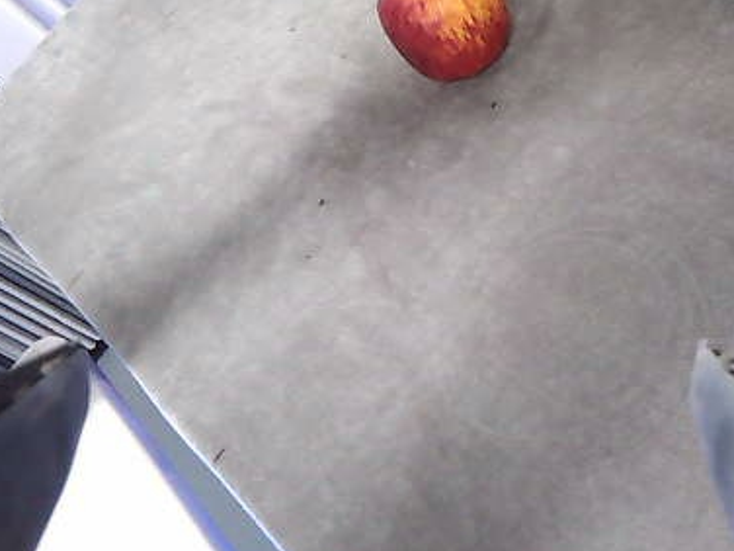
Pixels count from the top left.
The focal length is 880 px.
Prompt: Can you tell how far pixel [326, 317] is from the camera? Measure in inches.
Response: It's 19 inches away.

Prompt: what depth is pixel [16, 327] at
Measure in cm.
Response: Looks like 172 centimeters.

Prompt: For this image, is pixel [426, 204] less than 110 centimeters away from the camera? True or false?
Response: True.

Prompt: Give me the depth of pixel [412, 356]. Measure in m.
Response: 0.45 meters.

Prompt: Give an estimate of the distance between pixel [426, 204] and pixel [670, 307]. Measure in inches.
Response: Roughly 6 inches.

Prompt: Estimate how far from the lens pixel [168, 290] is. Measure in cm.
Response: About 58 centimeters from the camera.

